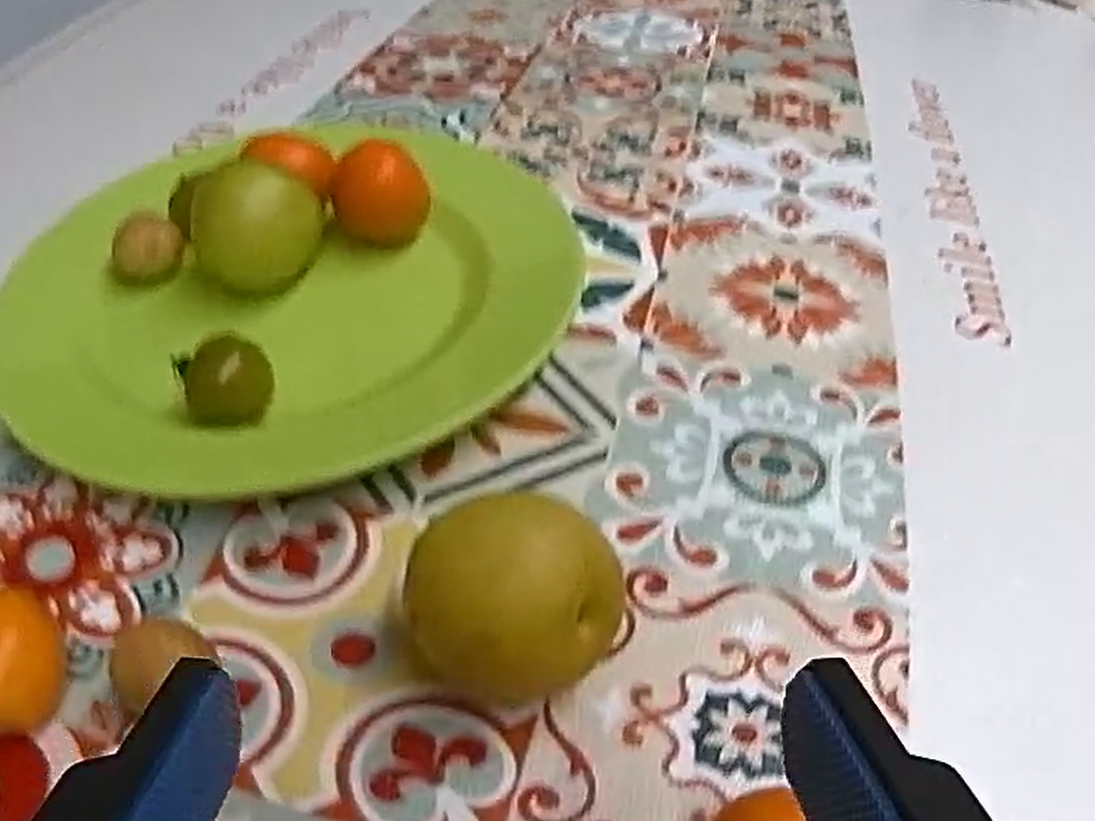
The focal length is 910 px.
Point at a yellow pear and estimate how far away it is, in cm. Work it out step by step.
Position in the image: (514, 596)
Endpoints: (398, 614), (625, 585)
Size in pixels = √((625 − 398)² + (614 − 585)²) = 229 px
Physical size ≈ 5.1 cm
Depth = focal length × physical size / size in pixels = 910 × 5.1 / 229 = 20.3 cm
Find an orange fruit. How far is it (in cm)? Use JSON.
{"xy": [5, 658], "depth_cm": 18.8}
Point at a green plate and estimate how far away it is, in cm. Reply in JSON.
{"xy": [440, 322], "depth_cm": 30.7}
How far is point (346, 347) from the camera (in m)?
0.30
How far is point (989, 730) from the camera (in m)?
0.20
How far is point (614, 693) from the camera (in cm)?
21.3
